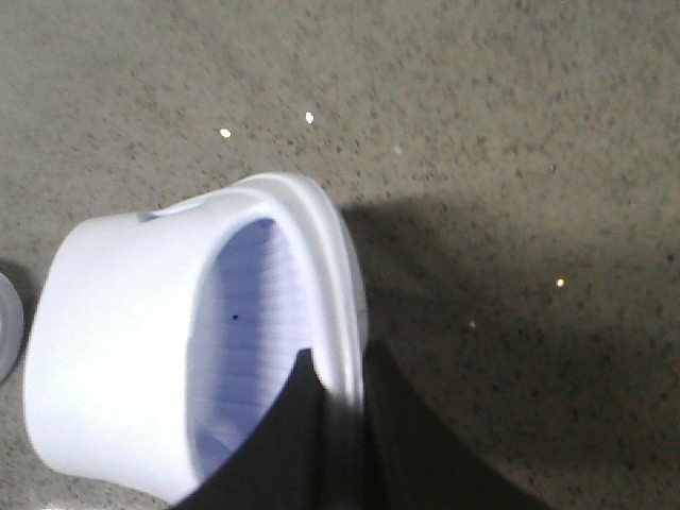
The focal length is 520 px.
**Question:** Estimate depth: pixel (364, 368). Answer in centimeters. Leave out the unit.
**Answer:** 10.1

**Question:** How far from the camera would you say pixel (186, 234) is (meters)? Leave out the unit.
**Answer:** 0.136

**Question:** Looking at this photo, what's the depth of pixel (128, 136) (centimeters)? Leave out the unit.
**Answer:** 35.2

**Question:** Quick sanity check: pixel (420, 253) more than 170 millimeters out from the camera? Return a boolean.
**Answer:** true

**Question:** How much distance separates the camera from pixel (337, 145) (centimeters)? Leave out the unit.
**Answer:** 27.1

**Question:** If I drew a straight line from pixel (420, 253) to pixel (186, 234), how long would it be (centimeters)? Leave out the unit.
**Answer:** 12.0

